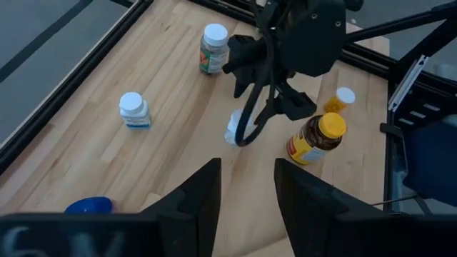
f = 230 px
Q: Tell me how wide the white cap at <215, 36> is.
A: 5.0 centimeters or so.
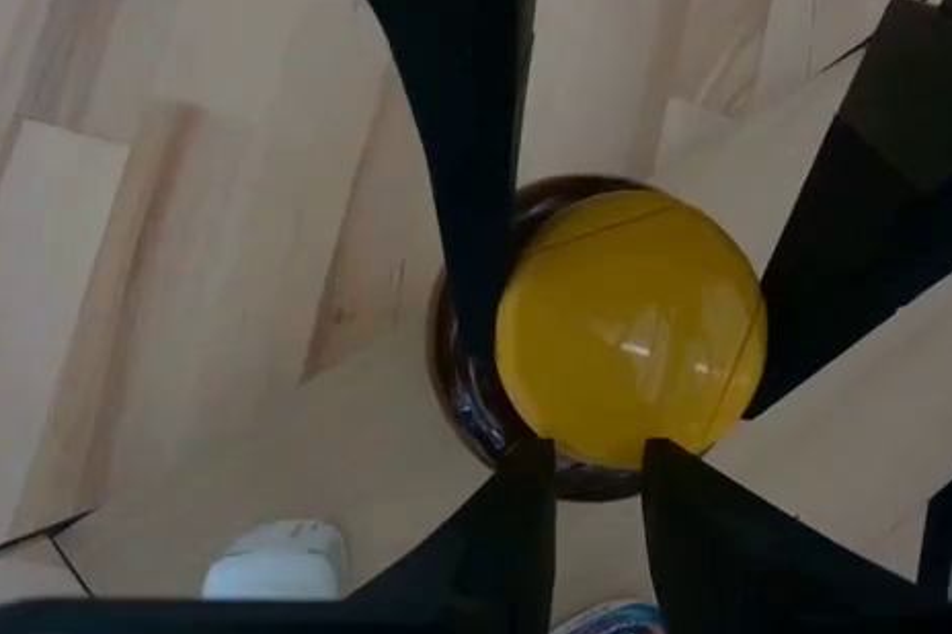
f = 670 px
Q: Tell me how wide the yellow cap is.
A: 4.4 centimeters or so.
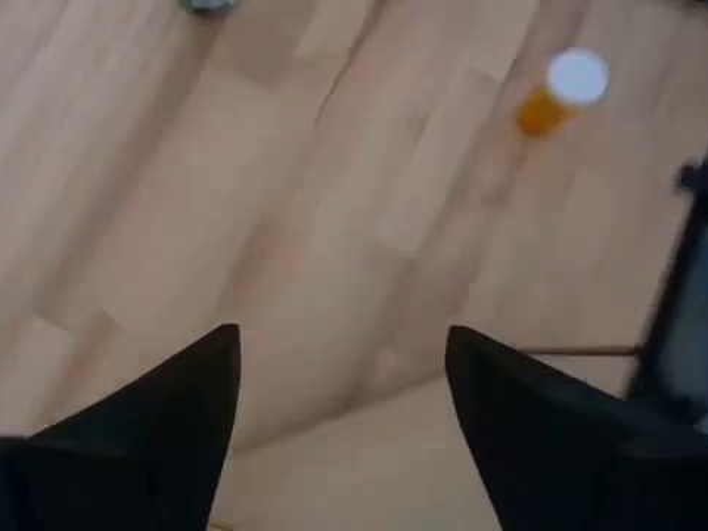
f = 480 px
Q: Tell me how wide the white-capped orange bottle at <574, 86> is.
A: 3.7 centimeters or so.
